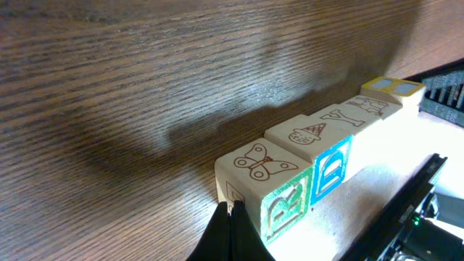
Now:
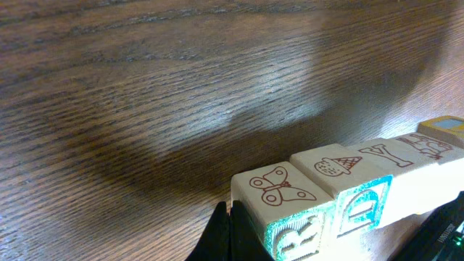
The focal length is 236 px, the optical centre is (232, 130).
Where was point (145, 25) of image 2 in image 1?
out of view
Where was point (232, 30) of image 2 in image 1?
out of view
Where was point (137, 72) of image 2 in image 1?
[23, 33]
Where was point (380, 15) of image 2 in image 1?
out of view
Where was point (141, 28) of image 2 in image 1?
out of view
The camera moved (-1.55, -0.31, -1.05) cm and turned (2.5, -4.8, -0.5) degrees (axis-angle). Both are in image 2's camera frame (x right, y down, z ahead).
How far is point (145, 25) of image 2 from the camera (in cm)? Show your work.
Match in image 1: out of view, so can't triangulate
Estimated depth ≈ 6.7 cm
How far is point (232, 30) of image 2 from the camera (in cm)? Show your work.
Match in image 1: out of view, so can't triangulate
Estimated depth ≈ 8.2 cm
